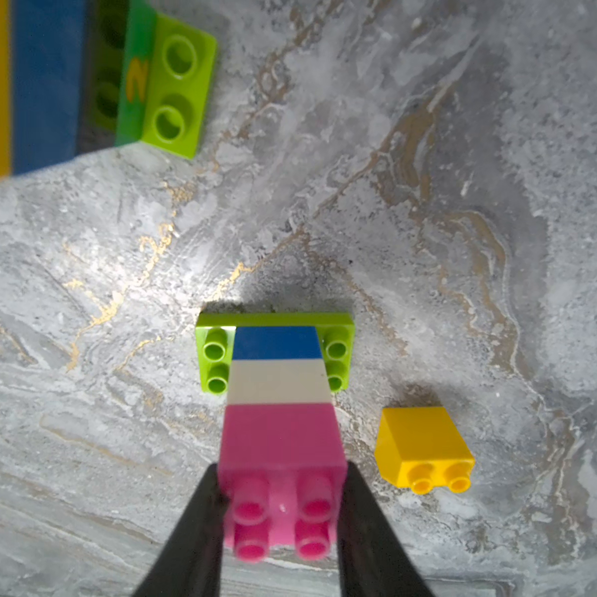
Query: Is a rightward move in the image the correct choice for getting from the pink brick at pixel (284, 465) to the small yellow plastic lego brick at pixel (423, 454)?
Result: yes
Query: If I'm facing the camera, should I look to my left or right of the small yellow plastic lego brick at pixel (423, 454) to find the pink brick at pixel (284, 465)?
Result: right
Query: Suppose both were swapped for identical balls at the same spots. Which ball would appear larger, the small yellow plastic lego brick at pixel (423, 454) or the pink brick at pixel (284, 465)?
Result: the pink brick
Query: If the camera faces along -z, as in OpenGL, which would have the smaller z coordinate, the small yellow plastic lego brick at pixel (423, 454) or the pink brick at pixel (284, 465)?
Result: the small yellow plastic lego brick
